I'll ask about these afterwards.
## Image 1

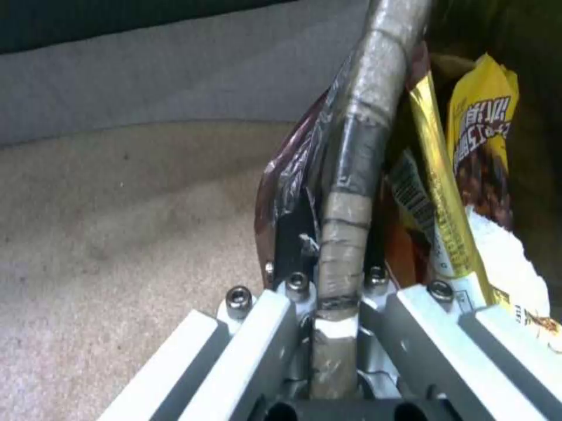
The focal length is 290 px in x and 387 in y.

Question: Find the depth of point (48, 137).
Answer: About 19 inches.

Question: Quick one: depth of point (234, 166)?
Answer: About 18 inches.

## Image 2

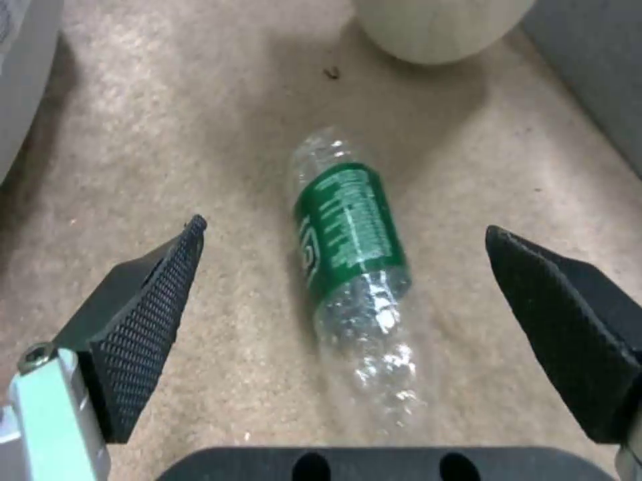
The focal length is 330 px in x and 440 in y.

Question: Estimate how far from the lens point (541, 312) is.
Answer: About 4 inches.

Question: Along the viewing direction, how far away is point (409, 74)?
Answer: About 15 inches.

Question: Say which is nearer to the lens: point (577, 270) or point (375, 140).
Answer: Point (577, 270).

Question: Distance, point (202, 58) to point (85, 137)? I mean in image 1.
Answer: About 9 inches.

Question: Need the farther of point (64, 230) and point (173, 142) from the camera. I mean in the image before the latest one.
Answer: Point (173, 142).

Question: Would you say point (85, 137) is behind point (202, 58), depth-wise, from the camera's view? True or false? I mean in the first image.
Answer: True.

